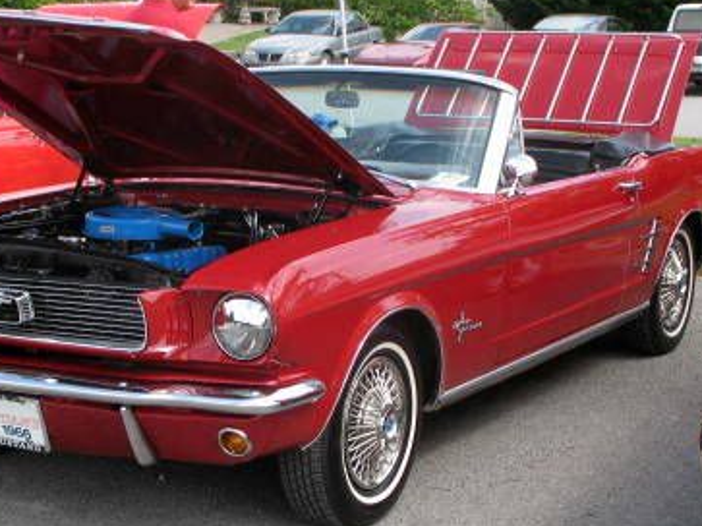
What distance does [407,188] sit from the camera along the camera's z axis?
16.9 ft

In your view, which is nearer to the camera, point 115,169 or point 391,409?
point 391,409

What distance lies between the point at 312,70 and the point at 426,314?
1596 millimetres

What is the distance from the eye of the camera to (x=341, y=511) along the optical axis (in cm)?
449

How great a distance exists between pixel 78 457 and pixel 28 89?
1.41 meters

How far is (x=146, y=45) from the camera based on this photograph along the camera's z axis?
14.6ft

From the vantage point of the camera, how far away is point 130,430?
161 inches

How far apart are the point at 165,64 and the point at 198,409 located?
4.15ft

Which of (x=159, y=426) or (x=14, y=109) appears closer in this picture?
(x=159, y=426)

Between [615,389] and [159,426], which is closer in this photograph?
[159,426]

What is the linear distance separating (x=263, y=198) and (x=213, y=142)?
30 centimetres

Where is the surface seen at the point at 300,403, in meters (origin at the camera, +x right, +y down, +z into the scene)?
(-0.15, 0.41, 4.07)

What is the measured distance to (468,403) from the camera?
6167 mm

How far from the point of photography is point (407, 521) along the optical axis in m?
4.73

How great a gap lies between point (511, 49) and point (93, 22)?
412 centimetres

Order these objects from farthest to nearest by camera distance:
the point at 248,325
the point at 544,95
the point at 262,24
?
the point at 262,24, the point at 544,95, the point at 248,325

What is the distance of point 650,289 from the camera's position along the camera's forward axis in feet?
21.9

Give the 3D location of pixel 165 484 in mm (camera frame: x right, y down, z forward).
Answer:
(-672, 803, 4996)

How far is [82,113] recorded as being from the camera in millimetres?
5314

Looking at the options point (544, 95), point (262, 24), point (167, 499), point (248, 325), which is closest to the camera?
point (248, 325)

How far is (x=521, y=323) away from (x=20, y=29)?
222 centimetres

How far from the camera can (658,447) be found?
5588 millimetres

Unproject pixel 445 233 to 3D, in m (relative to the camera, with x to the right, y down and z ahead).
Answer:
(0.33, -0.10, 4.87)
